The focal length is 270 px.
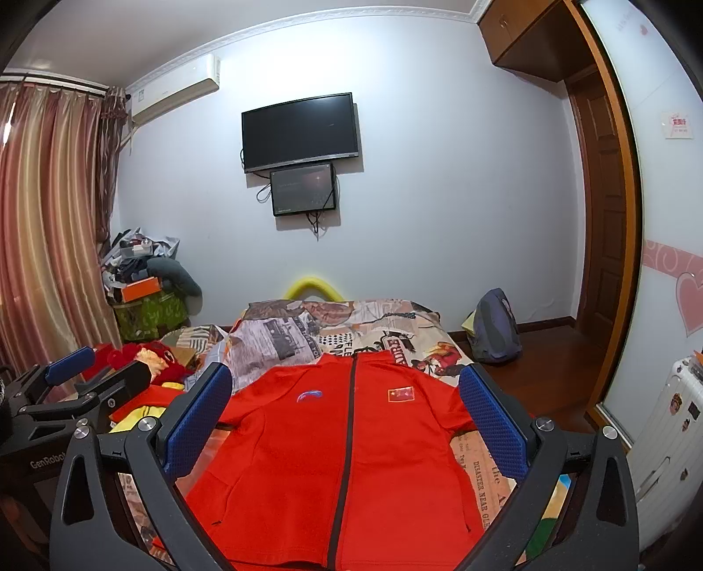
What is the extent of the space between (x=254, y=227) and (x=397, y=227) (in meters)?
0.932

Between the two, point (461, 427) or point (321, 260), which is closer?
point (461, 427)

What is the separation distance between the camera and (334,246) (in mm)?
1691

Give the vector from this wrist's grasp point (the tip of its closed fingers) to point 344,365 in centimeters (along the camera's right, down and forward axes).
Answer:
(0.4, 16.4, 57.4)

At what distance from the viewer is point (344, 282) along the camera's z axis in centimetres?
175.2

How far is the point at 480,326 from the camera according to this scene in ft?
5.029

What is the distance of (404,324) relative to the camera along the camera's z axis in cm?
89.8

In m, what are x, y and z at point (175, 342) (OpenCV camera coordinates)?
(-0.853, 0.263, 1.172)

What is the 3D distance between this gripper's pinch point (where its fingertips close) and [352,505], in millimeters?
298

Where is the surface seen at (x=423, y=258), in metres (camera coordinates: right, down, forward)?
(0.515, -0.203, 1.665)

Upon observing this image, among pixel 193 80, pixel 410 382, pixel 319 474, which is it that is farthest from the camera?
pixel 193 80

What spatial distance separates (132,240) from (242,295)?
3.171 ft

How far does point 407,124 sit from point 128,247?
207.4 centimetres

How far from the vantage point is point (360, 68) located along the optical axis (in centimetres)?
132.4

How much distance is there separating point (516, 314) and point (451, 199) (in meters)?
0.985

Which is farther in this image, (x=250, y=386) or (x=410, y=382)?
(x=250, y=386)

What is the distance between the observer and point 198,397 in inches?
3.23

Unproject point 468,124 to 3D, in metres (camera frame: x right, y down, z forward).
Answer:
(0.820, -1.086, 1.381)

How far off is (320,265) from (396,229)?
0.535m

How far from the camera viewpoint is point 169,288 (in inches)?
64.59

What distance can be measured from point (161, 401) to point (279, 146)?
58.59 inches

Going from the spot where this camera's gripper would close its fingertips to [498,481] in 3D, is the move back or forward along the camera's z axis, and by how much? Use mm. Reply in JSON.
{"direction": "forward", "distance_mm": 166}

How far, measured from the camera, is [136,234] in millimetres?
1558

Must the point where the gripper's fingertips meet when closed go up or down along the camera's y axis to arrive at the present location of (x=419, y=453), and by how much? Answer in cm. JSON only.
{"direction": "down", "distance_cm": 24.4}

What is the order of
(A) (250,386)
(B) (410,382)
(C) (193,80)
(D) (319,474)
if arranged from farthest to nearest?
(C) (193,80)
(A) (250,386)
(B) (410,382)
(D) (319,474)

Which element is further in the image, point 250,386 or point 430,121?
point 430,121

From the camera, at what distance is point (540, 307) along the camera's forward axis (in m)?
1.680
